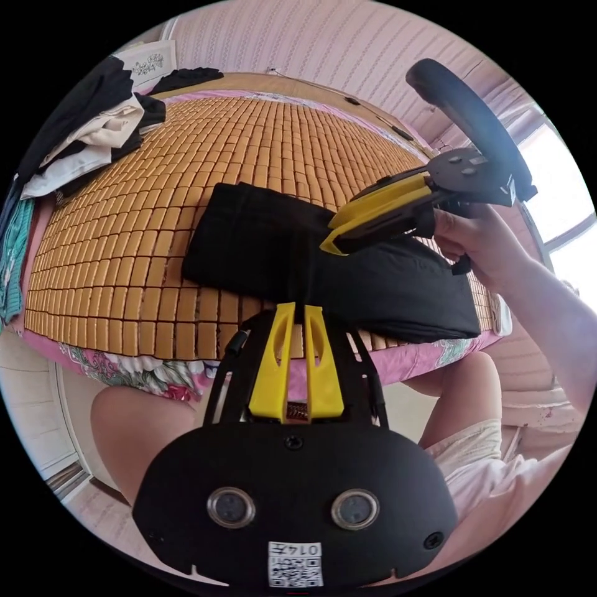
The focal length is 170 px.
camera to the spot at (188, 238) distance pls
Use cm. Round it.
20
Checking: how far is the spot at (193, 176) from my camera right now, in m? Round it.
0.22
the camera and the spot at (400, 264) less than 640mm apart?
Yes.
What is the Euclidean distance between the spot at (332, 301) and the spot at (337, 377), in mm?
160
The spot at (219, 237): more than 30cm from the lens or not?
No.
